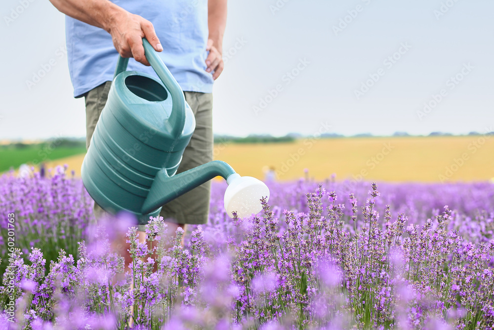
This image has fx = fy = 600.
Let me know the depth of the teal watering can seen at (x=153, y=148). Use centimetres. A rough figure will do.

Somewhere near 137 centimetres.

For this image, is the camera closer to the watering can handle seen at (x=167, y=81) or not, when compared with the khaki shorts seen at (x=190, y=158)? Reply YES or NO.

YES

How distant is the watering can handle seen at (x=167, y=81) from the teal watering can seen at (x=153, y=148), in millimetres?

approx 154 millimetres

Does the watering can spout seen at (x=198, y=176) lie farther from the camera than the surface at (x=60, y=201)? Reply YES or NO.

NO

